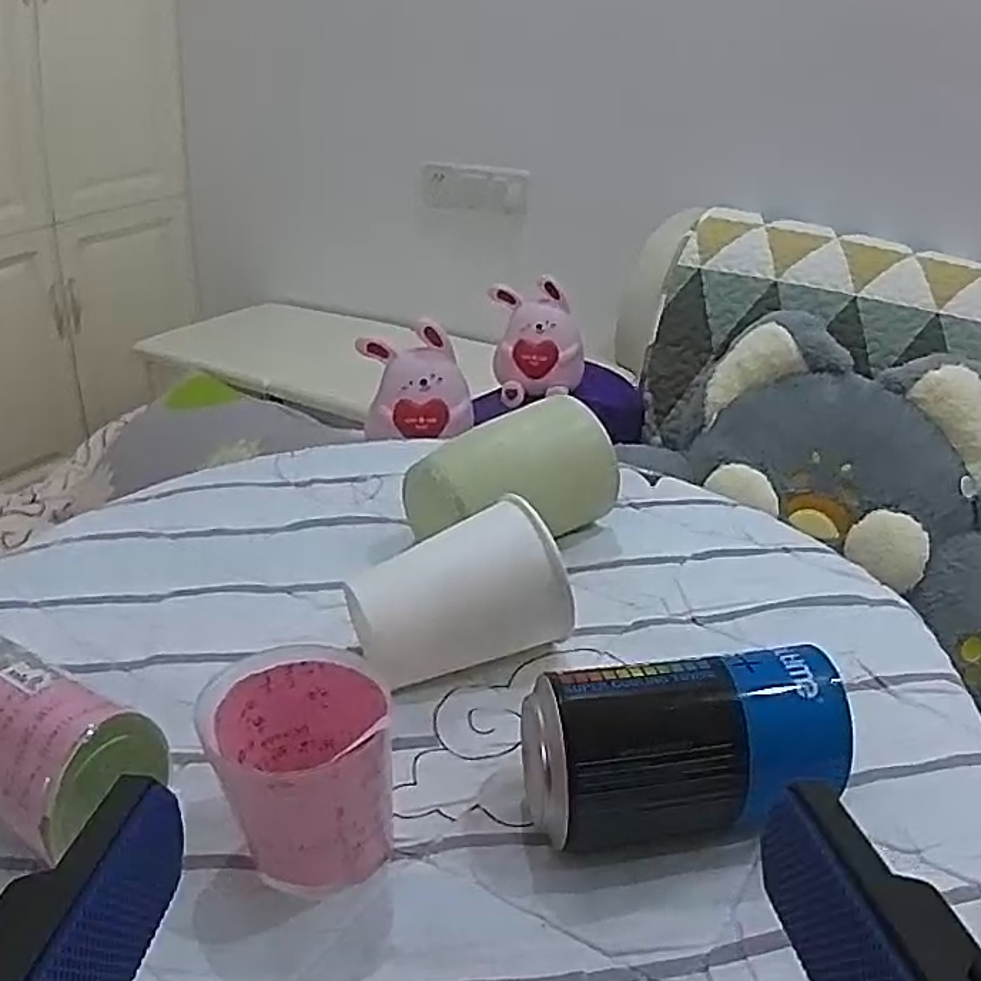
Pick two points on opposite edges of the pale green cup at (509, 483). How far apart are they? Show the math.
Real size ≈ 12.1 cm
Edge pixels: (407, 524), (610, 445)
Size in pixels = √((610 − 407)² + (524 − 445)²) = 218 px
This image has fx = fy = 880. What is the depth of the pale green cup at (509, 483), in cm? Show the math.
Depth = focal length × real size ÷ size in pixels = 880 × 12.1 ÷ 218 = 48.8 cm
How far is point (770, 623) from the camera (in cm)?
42.8
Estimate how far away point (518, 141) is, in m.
1.414
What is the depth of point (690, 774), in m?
0.283
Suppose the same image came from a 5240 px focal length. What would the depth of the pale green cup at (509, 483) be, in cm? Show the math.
Depth = focal length × real size ÷ size in pixels = 5240 × 12.1 ÷ 218 = 290.8 cm
